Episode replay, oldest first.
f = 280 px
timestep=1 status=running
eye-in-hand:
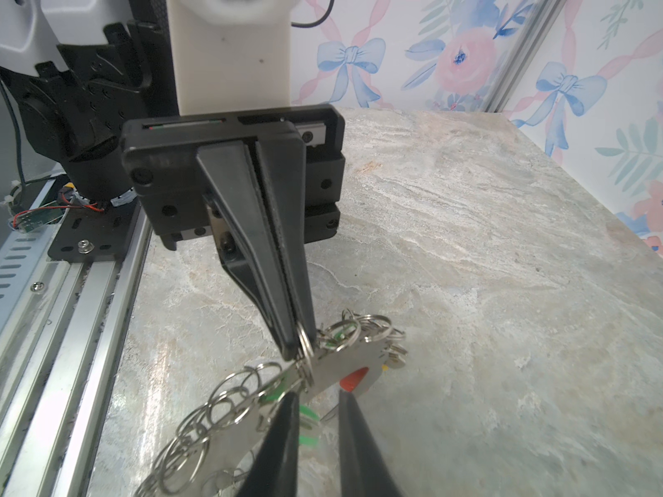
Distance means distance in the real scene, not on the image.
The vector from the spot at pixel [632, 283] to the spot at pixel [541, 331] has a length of 18.4 centimeters.
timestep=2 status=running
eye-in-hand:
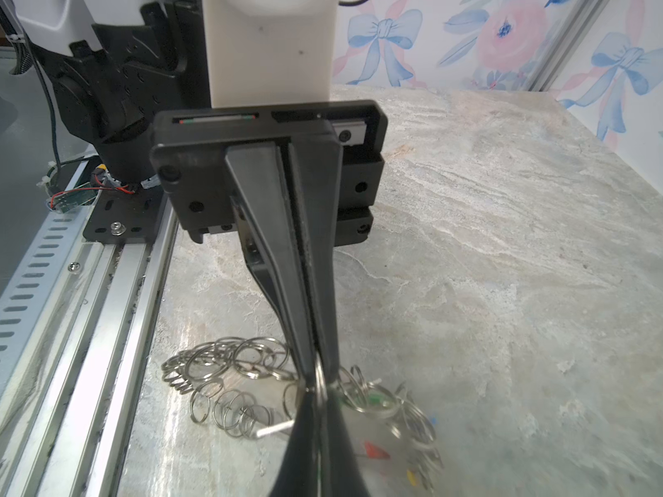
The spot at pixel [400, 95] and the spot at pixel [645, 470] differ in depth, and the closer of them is the spot at pixel [645, 470].
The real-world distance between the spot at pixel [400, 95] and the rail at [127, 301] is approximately 54.3 centimeters.
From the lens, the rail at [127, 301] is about 25.6 centimeters away.
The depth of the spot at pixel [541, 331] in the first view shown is 32.0 centimeters.
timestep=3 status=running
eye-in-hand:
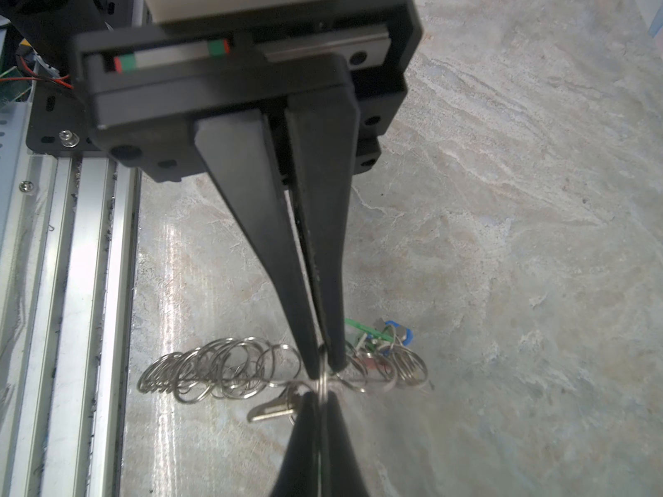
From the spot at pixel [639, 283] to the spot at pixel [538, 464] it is 22.2 centimeters.
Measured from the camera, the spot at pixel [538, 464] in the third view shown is 25.3 centimeters away.
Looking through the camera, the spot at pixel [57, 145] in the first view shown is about 24.4 centimeters away.
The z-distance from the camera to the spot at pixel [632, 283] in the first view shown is 38.9 centimeters.
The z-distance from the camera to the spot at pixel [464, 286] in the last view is 28.2 centimeters.
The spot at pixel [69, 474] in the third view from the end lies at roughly 18.4 centimeters from the camera.
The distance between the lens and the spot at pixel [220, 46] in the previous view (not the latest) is 10.2 centimeters.
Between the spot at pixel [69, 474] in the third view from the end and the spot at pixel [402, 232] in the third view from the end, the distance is 37.6 centimeters.
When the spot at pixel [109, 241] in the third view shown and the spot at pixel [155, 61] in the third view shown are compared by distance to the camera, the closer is the spot at pixel [155, 61] in the third view shown.
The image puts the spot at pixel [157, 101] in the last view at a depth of 7.2 centimeters.
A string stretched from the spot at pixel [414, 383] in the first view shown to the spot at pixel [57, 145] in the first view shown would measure 38.7 centimeters.
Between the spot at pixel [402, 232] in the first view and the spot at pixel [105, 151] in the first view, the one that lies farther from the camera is the spot at pixel [402, 232] in the first view.
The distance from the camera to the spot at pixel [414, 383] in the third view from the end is 26.1 centimeters.
